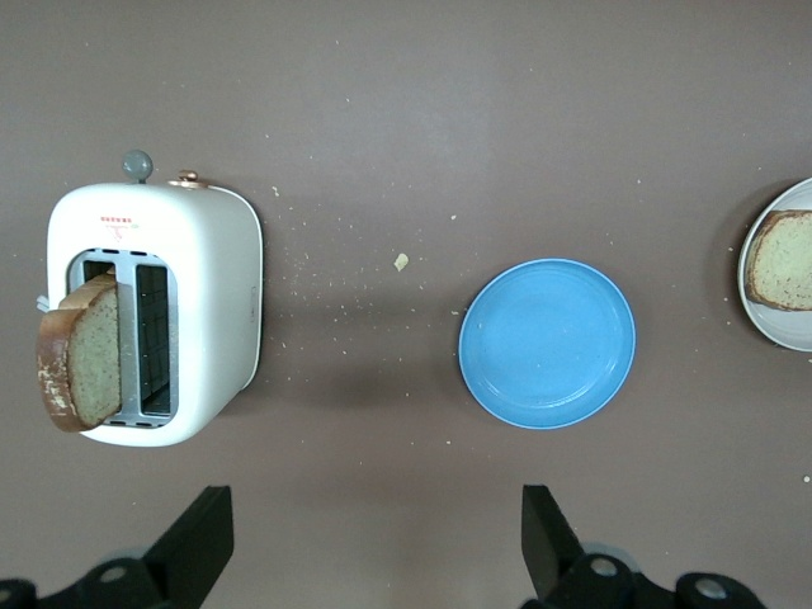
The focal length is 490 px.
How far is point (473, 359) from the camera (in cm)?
56.4
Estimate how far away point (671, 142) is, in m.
0.526
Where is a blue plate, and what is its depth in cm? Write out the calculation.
Location: (548, 329)
Opposite edges: (459, 343), (635, 343)
Size in the image = 635 − 459 = 176 px
True size ≈ 19.7 cm
Depth = focal length × true size ÷ size in the image = 490 × 19.7 ÷ 176 = 54.8 cm
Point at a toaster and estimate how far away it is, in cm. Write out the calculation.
Location: (179, 241)
Opposite edges: (144, 445), (157, 184)
Size in the image = √((157 − 144)² + (445 − 184)²) = 261 px
True size ≈ 22.0 cm
Depth = focal length × true size ÷ size in the image = 490 × 22.0 ÷ 261 = 41.3 cm
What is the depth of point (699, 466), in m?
0.608
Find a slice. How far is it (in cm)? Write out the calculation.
Location: (78, 343)
Opposite edges: (75, 290), (81, 430)
Size in the image = √((81 − 75)² + (430 − 290)²) = 140 px
True size ≈ 10.4 cm
Depth = focal length × true size ÷ size in the image = 490 × 10.4 ÷ 140 = 36.4 cm
